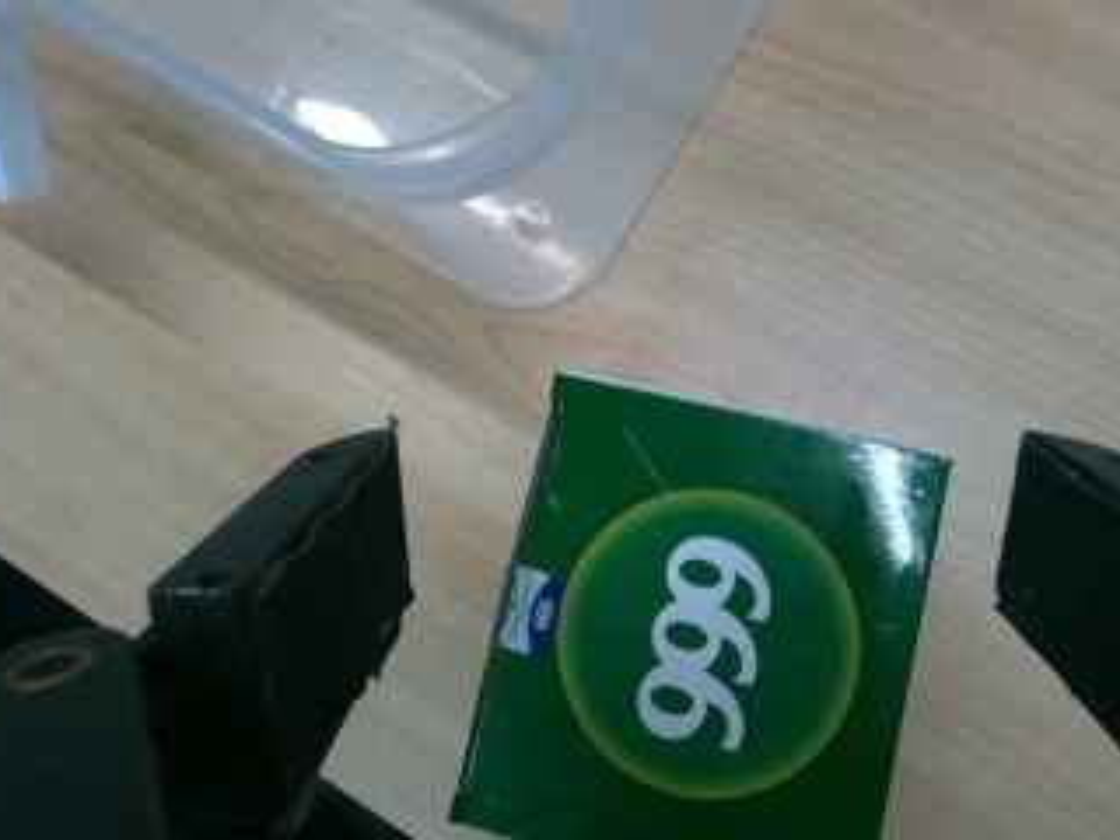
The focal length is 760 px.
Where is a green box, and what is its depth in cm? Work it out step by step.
Location: (694, 680)
Endpoints: (506, 596), (906, 686)
Apparent span = √((906 − 506)² + (686 − 596)²) = 410 px
Real span ≈ 7.3 cm
Depth = focal length × real span / apparent span = 760 × 7.3 / 410 = 13.5 cm
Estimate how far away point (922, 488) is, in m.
0.137
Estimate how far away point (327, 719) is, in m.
0.076
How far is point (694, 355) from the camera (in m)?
0.221
